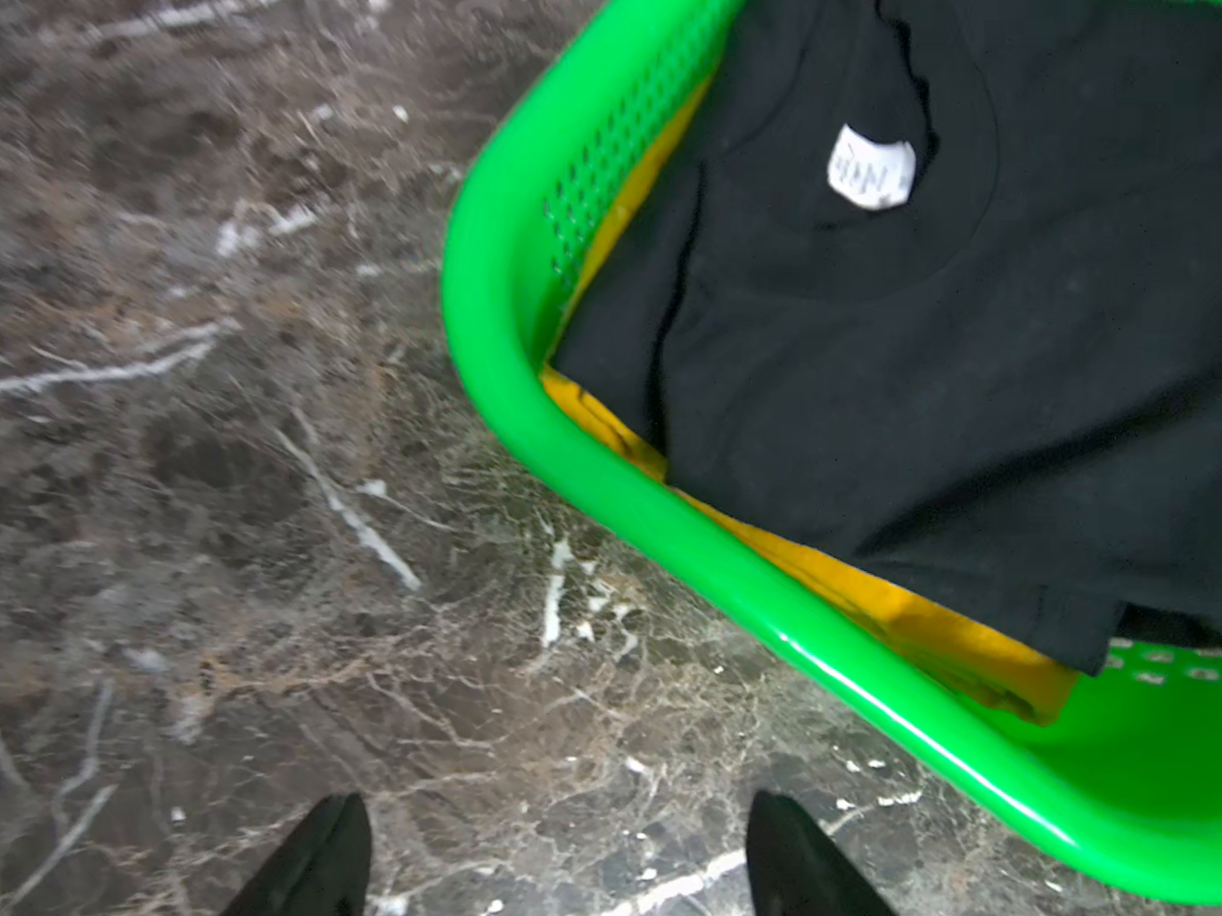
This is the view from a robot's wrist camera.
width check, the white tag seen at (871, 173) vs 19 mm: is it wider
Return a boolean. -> true
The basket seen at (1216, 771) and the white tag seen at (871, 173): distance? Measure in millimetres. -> 193 mm
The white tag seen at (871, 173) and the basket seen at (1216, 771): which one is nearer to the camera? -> the basket
